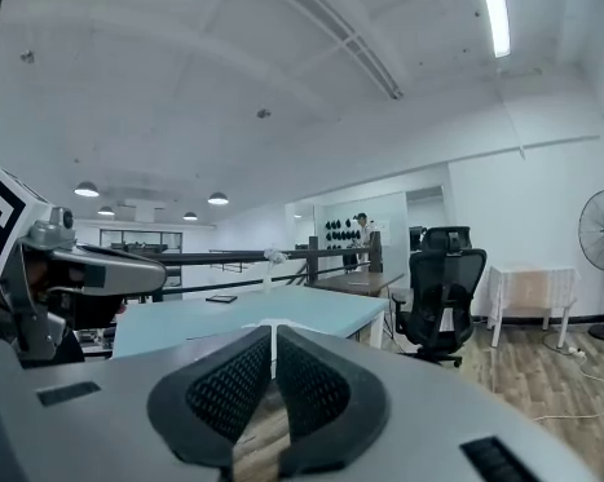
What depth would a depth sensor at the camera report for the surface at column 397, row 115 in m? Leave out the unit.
2.76
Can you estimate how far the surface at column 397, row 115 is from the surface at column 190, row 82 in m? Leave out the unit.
3.44
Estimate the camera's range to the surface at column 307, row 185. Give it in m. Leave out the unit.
4.14
